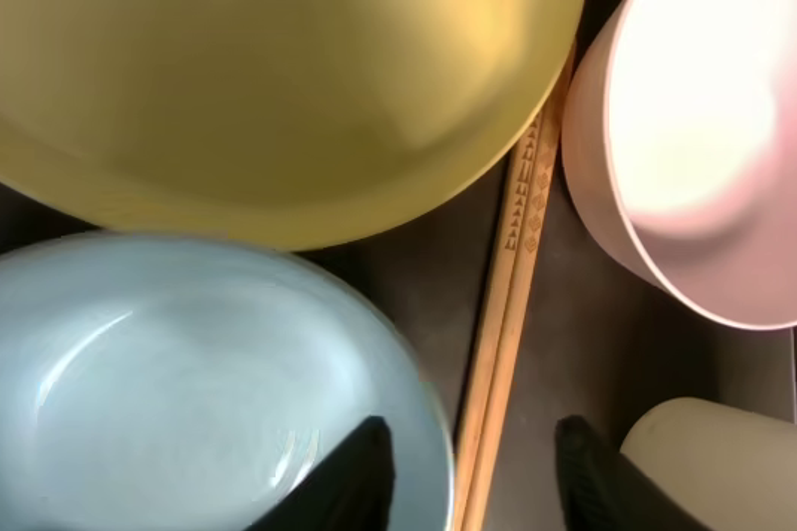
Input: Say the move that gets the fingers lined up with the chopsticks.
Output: right: 1.6 cm, up: 0.5 cm
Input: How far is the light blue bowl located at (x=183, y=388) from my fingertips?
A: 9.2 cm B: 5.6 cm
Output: A
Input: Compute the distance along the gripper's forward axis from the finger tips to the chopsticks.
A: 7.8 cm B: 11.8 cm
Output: A
